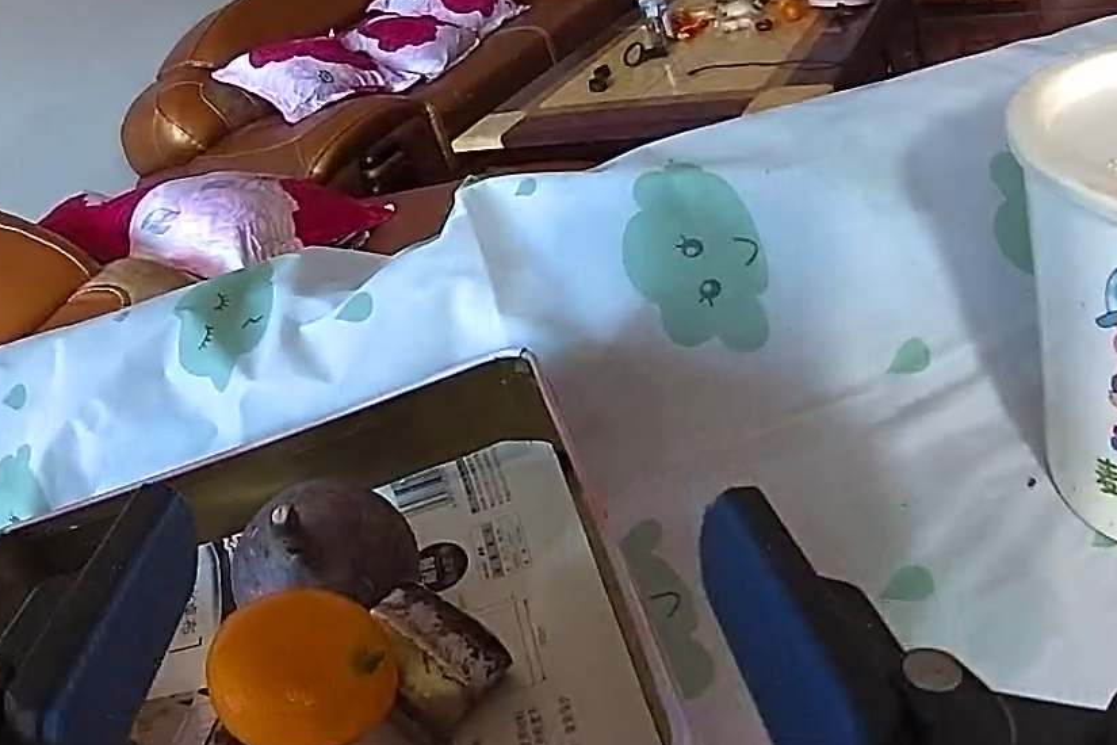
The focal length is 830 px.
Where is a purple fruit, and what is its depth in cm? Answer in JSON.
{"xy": [325, 533], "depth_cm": 19.7}
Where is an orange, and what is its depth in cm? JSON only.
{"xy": [302, 673], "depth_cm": 14.0}
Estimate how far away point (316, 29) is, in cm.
284.6
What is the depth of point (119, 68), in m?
2.651
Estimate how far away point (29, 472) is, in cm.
30.6
